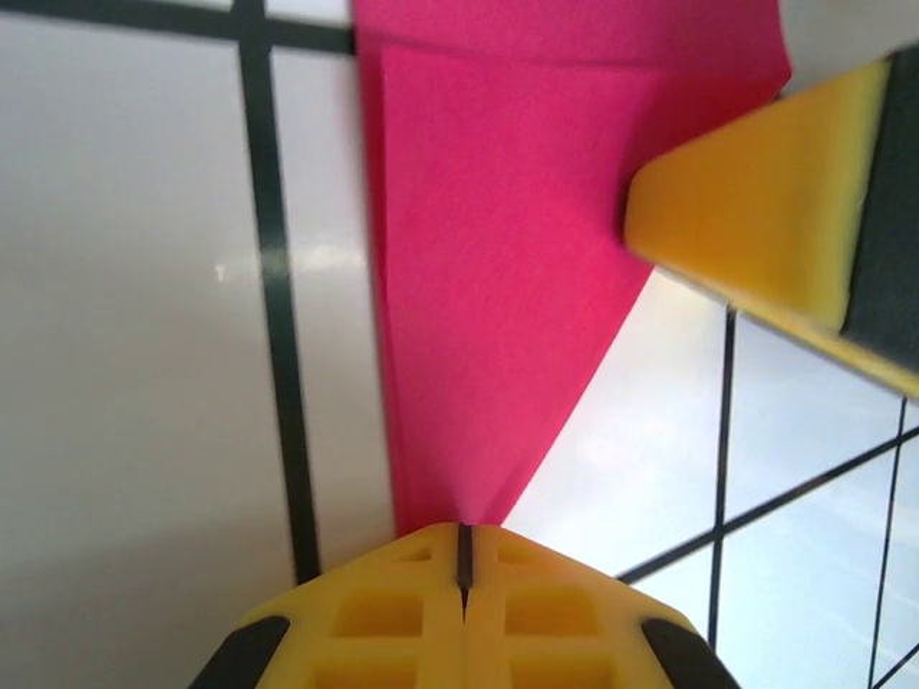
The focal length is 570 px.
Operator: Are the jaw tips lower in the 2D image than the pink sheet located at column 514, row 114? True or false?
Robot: true
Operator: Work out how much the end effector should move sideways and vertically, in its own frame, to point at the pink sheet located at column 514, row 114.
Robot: 7 millimeters to the right, 66 millimeters up
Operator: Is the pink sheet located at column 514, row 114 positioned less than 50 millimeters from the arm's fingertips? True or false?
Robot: false
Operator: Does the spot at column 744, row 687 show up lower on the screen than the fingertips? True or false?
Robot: true
